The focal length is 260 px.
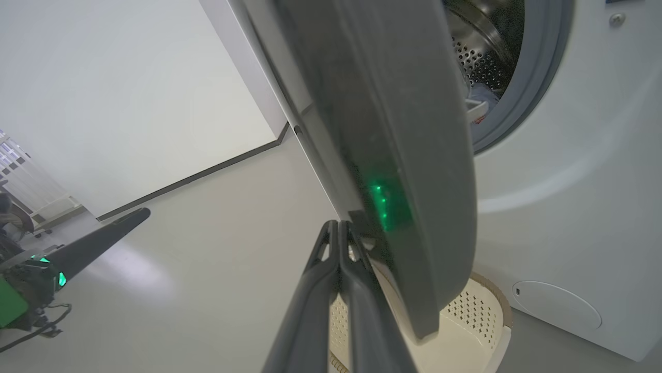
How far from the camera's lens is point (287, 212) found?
3.053ft

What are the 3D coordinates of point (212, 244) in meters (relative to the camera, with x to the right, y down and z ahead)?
(-0.445, 0.218, 0.953)

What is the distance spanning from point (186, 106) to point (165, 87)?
0.144m

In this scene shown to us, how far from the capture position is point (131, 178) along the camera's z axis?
185.3 centimetres

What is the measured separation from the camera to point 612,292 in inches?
10.39

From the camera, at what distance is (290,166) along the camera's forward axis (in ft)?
4.104

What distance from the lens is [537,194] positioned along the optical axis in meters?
0.260

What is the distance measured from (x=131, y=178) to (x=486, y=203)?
2.276 m

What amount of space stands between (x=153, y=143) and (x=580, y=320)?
208.7 centimetres

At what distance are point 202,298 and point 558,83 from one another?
34.51 inches

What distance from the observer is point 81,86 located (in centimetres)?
146.1

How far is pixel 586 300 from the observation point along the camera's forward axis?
295mm

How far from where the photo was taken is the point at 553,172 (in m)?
0.239

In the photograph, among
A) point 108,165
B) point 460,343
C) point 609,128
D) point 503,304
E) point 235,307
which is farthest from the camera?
point 108,165

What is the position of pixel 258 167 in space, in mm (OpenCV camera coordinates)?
(-403, -111, 1414)

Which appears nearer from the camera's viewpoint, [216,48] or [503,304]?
[503,304]

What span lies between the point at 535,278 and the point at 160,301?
3.194 feet

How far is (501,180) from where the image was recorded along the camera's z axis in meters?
0.290

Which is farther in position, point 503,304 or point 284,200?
point 284,200

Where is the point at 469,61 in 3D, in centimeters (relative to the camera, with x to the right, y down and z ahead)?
(28.9, -26.2, 51.7)

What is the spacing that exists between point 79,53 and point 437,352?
2122mm

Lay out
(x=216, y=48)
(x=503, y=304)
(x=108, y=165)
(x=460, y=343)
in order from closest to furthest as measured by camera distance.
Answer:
(x=503, y=304) → (x=460, y=343) → (x=216, y=48) → (x=108, y=165)

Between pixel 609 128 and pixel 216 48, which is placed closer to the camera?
pixel 609 128
